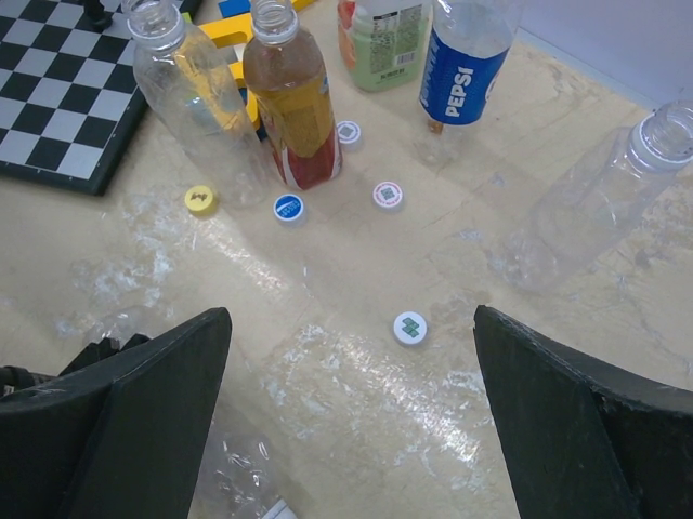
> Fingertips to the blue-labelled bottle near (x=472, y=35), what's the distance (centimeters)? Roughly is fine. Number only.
25
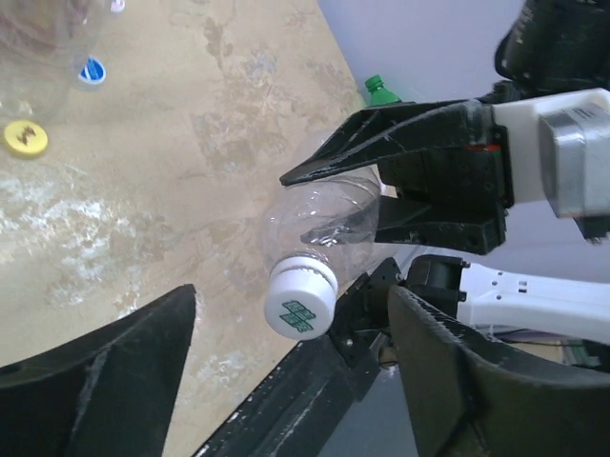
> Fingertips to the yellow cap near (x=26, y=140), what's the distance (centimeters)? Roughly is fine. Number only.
29
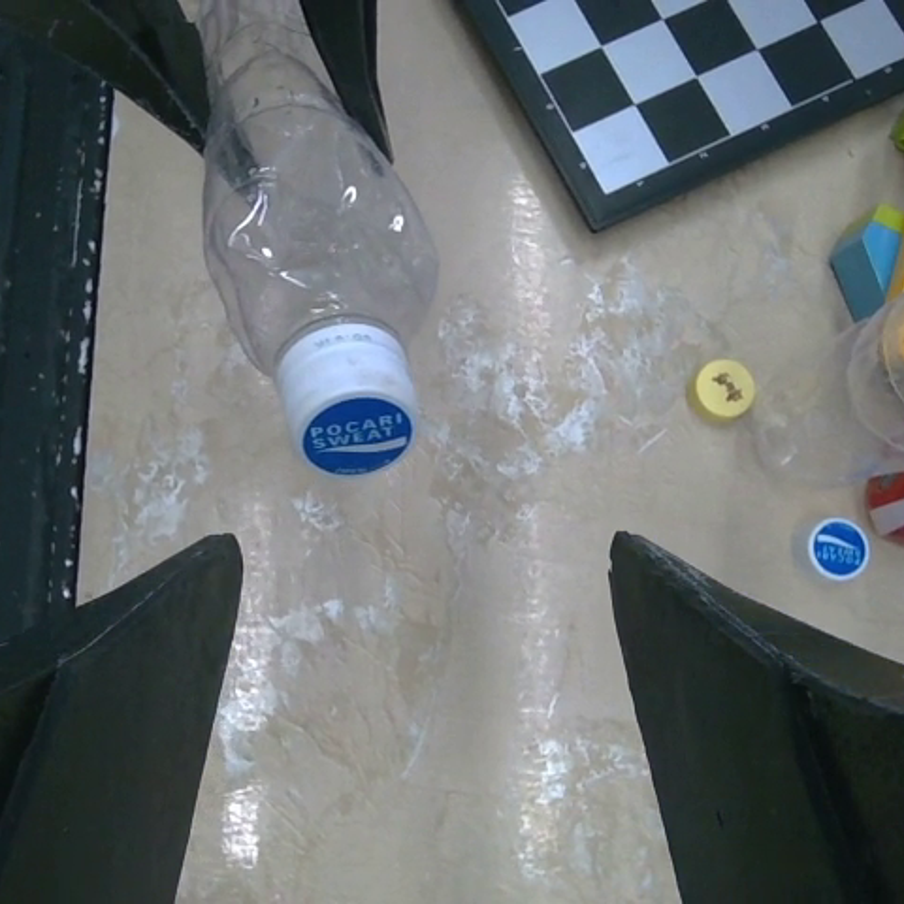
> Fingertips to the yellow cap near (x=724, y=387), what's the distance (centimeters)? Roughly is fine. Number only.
26
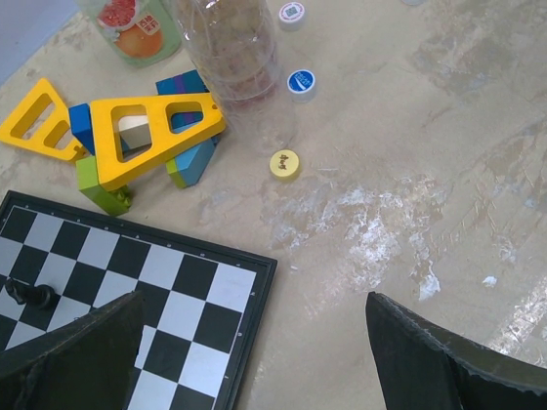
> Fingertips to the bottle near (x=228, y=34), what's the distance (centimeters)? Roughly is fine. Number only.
18
